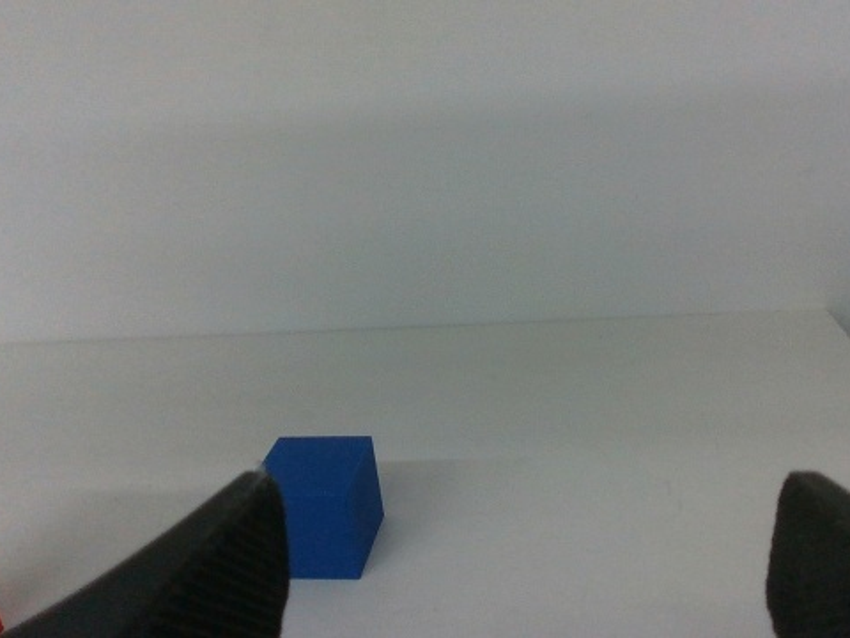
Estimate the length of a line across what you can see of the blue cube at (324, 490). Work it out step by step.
Real size ≈ 7.1 cm
Edge pixels: (315, 437), (339, 579)
Size in pixels = √((339 − 315)² + (579 − 437)²) = 144 px
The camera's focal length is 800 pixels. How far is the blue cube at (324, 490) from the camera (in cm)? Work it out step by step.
Distance from the camera = focal length × real size / size in pixels = 800 × 7.1 / 144 = 39.4 cm
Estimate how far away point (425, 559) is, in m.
0.398
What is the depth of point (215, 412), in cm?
55.7
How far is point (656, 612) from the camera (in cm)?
35.6
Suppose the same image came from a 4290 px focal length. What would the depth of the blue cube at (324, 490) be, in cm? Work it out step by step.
Distance from the camera = focal length × real size / size in pixels = 4290 × 7.1 / 144 = 211.5 cm
